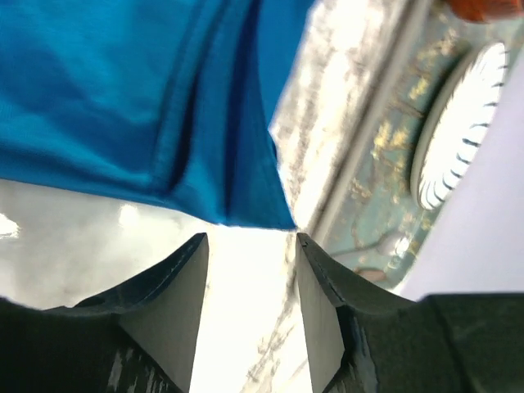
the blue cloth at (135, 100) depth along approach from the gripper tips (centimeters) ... 3.7
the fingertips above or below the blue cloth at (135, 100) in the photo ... below
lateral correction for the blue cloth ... left
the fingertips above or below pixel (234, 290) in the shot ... above
